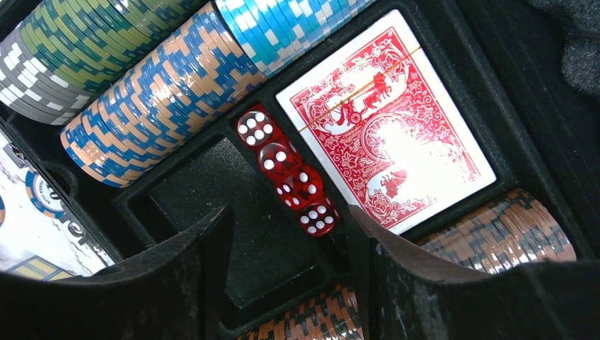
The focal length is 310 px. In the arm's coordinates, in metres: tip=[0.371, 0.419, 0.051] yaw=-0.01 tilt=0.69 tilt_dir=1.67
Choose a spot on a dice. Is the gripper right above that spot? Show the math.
Dice: pixel (298, 189)
Going straight down, the gripper lands at: (291, 208)
Error right in the image ≈ 0.004 m
Error up in the image ≈ 0.010 m
Image right, in the arm's axes = (cos(yaw), sin(yaw)) = (cos(-0.01), sin(-0.01)) = (1.000, -0.010)
Image up, in the arm's axes = (-sin(yaw), cos(yaw)) = (0.010, 1.000)
Move = error right × image right + error up × image up = 0.004 × (1.000, -0.010) + 0.010 × (0.010, 1.000) = (0.004, 0.010) m
New position = tip + move = (0.371, 0.419) + (0.004, 0.010) = (0.375, 0.429) m
Length of the move = √(0.004² + 0.010²) = 0.011 m
Lined up (within 0.02 m)? 0.011 < 0.02, so yes
